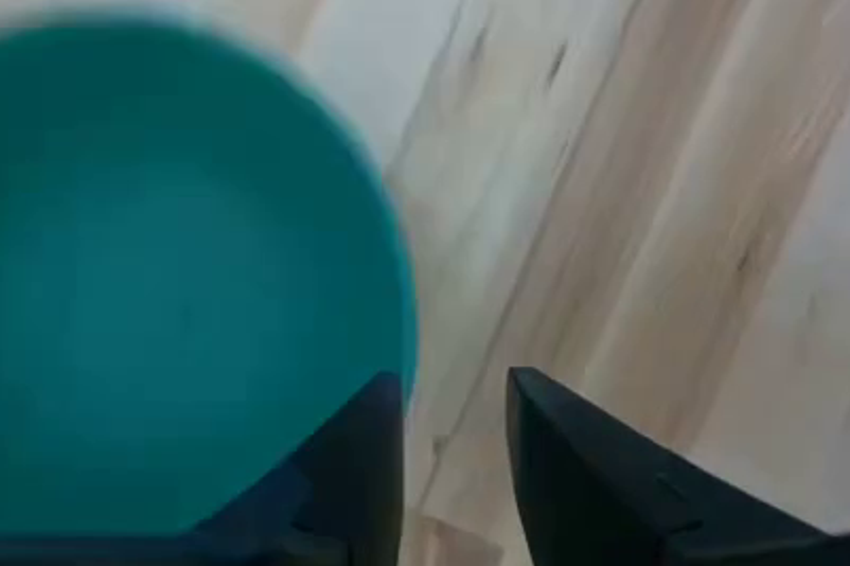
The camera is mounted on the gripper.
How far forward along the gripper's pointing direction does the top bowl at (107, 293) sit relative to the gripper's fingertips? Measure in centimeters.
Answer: About 10.9 cm, forward only.
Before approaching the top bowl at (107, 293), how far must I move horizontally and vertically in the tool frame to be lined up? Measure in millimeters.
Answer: Go 101 mm left and 24 mm down.
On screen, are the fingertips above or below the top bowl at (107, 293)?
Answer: The fingertips appear below the top bowl at (107, 293) in the photo.
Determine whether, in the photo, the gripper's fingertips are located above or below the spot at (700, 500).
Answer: The gripper's fingertips appear above the spot at (700, 500) in the photo.
